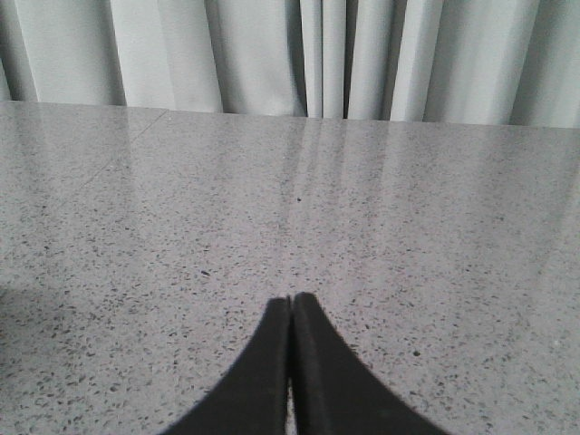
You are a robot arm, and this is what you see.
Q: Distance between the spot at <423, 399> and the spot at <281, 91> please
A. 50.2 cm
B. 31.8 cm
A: A
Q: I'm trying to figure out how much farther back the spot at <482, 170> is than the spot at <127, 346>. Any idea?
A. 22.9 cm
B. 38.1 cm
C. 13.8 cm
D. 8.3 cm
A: A
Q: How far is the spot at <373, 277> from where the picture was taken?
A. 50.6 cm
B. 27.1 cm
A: B
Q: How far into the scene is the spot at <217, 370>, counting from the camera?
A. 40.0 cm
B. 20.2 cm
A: B
